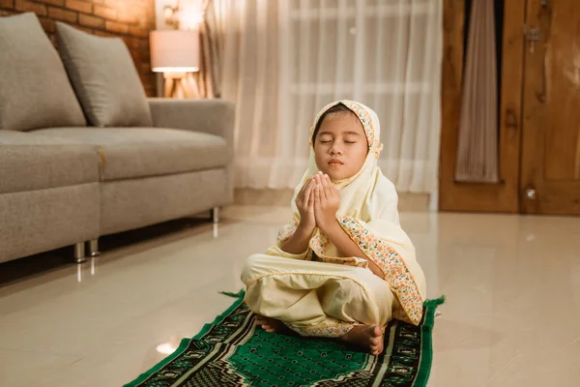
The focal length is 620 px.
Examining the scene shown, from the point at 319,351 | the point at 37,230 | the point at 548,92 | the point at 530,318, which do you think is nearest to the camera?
the point at 319,351

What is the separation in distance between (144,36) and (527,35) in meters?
2.66

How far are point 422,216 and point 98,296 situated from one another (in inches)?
95.3

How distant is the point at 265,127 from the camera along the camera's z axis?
4.41m

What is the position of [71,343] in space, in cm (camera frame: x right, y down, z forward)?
(-55, 38, 156)

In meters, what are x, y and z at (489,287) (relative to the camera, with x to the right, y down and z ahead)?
(0.69, 0.33, 2.14)

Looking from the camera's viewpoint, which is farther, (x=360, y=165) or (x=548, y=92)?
(x=548, y=92)

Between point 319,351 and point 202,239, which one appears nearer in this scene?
point 319,351

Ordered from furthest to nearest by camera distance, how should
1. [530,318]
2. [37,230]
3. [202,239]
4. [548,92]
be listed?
1. [548,92]
2. [202,239]
3. [37,230]
4. [530,318]

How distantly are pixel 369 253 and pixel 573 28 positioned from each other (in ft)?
9.89

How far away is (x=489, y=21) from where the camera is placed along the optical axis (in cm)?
391

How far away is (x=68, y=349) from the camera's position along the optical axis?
151 centimetres

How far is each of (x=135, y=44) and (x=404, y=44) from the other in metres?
1.90

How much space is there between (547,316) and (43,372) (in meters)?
1.37

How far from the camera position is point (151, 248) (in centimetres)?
284

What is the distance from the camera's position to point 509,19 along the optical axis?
389 cm

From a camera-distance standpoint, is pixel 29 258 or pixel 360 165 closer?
pixel 360 165

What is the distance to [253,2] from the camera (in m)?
4.36

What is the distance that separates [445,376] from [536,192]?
9.64 feet

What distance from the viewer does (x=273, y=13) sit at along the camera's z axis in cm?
433

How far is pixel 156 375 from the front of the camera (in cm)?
129

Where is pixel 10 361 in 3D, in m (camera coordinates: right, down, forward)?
(-0.65, 0.39, 1.43)

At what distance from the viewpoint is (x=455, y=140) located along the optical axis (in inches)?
159
